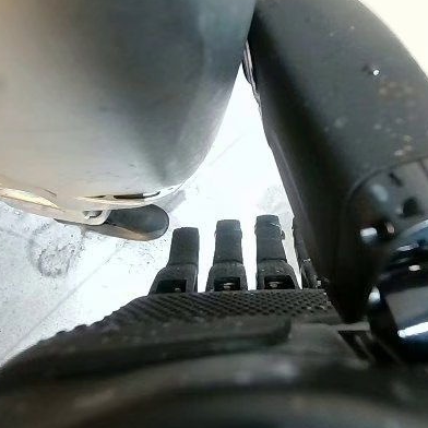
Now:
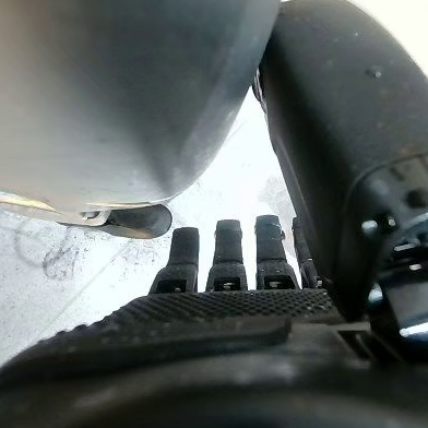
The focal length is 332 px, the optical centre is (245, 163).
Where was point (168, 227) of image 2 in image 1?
[165, 230]
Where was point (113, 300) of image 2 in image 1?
[104, 300]
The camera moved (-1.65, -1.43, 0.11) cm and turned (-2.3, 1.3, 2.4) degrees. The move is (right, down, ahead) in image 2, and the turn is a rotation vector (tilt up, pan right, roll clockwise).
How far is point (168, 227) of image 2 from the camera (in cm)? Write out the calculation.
Match in image 1: (165, 230)
Lens distortion: small
Without the rotation = (165, 230) rotated by (2.3, -1.3, -2.4) degrees = (160, 220)
Disparity in x = 160 − 168 = -8 px, too small to triangulate
Depth ≈ 65.7 cm
